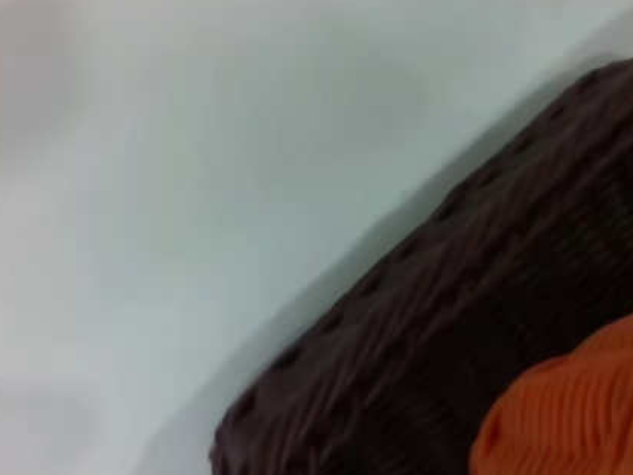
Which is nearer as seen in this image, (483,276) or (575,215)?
(483,276)

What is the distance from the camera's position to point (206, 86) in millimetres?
304

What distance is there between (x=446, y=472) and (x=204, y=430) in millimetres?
104

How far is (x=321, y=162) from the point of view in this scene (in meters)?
0.330

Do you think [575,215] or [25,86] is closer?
[25,86]

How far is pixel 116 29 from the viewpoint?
0.287 m

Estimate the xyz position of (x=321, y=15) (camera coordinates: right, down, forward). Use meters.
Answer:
(0.002, -0.078, 0.324)

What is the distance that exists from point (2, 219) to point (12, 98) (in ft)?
0.116

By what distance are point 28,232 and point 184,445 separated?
0.294 ft

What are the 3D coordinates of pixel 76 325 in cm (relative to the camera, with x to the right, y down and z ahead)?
(-7.3, 2.7, 29.1)

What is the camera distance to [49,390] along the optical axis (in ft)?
0.949

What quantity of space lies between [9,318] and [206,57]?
0.101 metres

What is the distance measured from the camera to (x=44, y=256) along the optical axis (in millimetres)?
284

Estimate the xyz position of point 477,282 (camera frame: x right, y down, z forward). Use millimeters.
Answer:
(46, 13, 264)

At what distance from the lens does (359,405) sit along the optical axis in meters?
0.244

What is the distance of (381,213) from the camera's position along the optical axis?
1.135 ft

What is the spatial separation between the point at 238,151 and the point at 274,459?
0.117 meters

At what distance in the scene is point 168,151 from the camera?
300 mm

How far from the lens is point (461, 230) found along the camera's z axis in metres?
0.267

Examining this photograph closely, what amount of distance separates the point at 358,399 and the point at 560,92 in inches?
7.96
